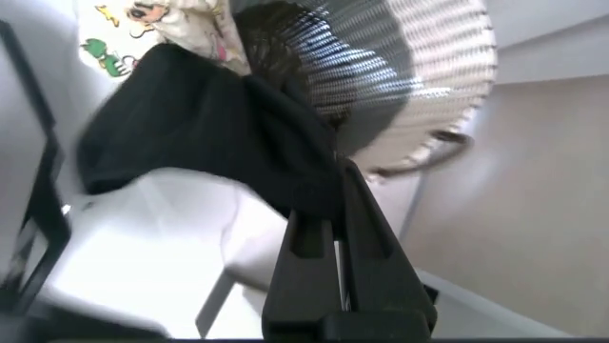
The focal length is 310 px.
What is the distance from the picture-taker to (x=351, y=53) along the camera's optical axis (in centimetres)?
71.2

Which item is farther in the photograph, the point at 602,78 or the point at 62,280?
the point at 602,78

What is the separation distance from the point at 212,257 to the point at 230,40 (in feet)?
1.988

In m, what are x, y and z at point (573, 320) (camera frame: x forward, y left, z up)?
(0.710, -0.639, -0.353)

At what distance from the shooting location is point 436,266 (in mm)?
1010

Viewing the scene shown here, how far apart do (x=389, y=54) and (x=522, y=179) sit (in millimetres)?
616

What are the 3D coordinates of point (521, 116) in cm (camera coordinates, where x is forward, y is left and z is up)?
(99.7, -72.4, 17.8)

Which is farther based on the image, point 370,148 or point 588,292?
point 588,292

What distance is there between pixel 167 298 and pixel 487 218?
94.6cm

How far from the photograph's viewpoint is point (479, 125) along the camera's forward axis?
43.37 inches

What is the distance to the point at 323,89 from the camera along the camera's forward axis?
79.4 centimetres

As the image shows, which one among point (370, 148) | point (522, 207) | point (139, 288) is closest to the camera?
point (370, 148)

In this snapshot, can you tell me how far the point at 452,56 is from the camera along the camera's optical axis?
1.898 feet

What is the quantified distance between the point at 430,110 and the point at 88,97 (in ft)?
2.177

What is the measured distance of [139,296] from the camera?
0.702 metres

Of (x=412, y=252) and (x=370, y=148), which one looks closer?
(x=370, y=148)

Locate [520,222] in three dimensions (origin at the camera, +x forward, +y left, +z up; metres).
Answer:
(0.880, -0.633, -0.150)

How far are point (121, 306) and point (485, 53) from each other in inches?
35.85

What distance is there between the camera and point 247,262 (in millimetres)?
842

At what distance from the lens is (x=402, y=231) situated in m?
1.160

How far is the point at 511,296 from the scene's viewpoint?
32.28 inches

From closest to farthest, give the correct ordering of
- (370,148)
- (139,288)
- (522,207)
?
(370,148) → (139,288) → (522,207)

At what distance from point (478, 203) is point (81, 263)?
110.2 centimetres
